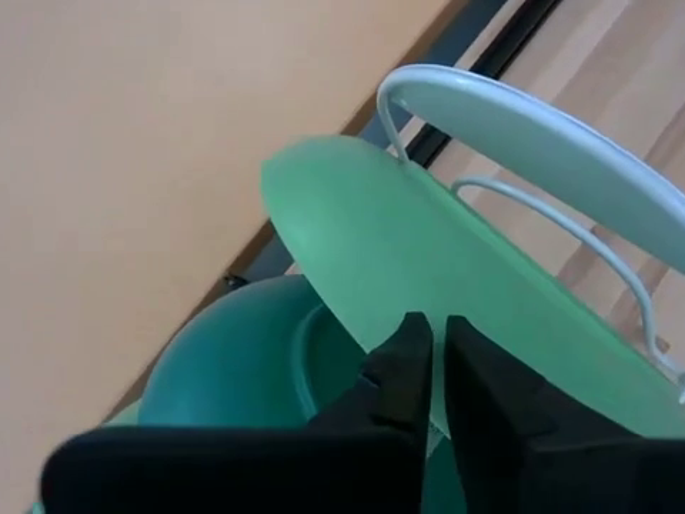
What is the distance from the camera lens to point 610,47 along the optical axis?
0.368 metres

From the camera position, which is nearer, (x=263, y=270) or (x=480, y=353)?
(x=480, y=353)

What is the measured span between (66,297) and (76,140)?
7.23 inches

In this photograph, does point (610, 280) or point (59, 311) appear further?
point (59, 311)

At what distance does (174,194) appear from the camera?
47.2 cm

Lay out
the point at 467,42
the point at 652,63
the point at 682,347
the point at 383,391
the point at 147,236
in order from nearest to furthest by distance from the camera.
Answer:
the point at 383,391 < the point at 682,347 < the point at 652,63 < the point at 467,42 < the point at 147,236

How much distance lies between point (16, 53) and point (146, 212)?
343 mm

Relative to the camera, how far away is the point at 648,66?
0.353m

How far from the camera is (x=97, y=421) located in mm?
424

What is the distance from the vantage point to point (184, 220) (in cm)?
45.8

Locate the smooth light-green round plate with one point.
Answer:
[475, 321]

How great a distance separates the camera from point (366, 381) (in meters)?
0.073

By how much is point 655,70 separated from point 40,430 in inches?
24.37

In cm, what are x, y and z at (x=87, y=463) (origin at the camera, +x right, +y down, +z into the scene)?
(-2.0, 1.6, 3.7)

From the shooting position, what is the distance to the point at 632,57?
0.359 meters

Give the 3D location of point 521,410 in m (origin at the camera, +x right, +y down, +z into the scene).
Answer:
(0.024, 0.021, 0.061)

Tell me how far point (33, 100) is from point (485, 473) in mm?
687

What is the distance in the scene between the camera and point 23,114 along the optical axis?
0.584 metres
